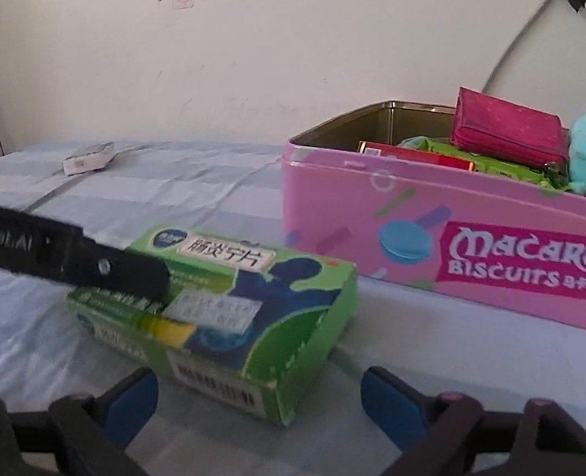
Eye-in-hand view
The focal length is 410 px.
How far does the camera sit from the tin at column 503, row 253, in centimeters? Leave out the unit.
19.4

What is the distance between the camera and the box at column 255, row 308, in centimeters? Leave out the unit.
14.8

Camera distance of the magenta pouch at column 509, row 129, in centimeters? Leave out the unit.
29.7

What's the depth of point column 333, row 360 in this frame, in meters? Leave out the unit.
0.178

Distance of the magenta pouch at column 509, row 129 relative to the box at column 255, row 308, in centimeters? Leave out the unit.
26.9

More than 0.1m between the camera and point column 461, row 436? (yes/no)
No.

